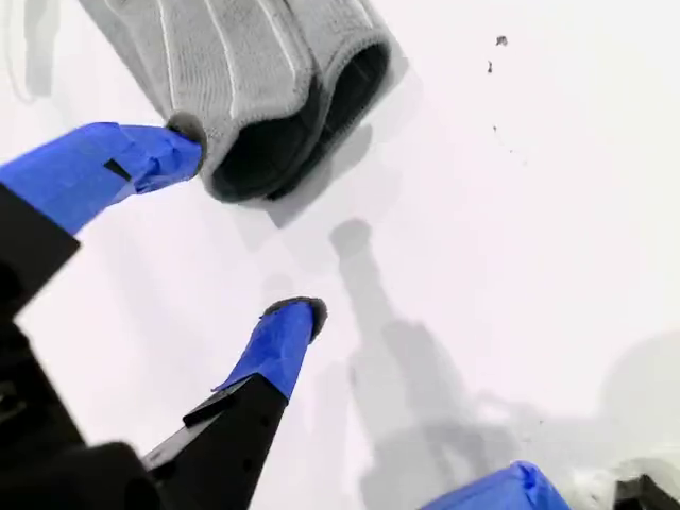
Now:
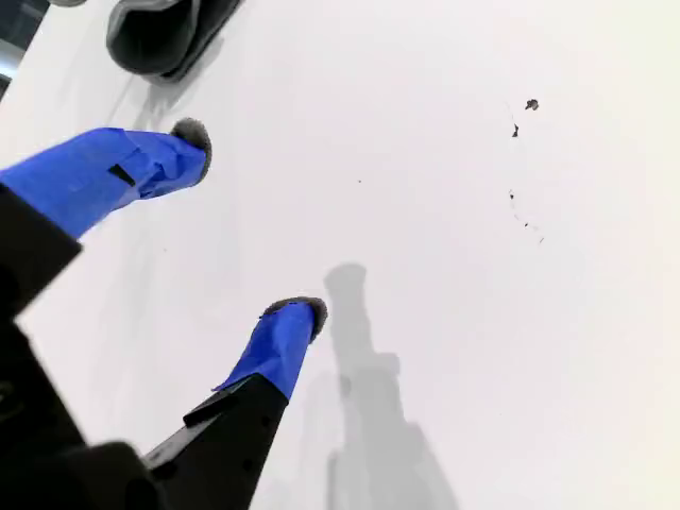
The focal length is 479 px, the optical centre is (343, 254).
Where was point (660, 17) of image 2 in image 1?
out of view
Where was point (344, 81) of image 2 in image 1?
hidden
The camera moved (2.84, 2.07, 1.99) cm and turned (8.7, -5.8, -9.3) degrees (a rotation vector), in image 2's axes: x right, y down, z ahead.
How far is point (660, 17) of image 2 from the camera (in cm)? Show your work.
In image 1: out of view, so can't triangulate
Estimated depth ≈ 12.1 cm
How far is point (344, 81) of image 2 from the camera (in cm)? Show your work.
In image 1: hidden, so can't triangulate
Estimated depth ≈ 19.5 cm
